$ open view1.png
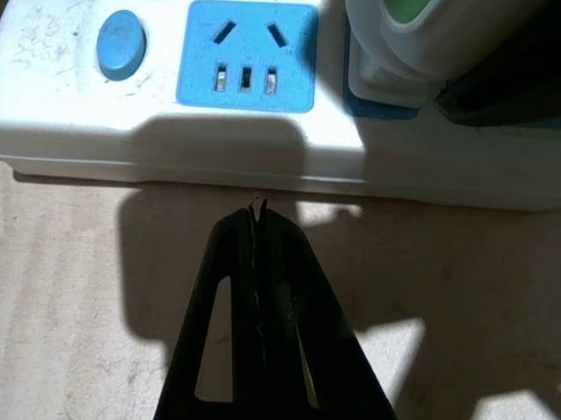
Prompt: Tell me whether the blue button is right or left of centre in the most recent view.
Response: left

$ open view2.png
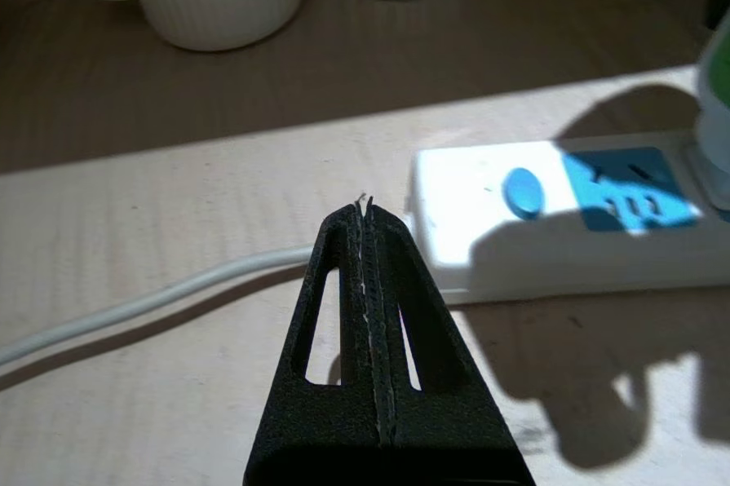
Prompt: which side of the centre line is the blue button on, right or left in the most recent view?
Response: right

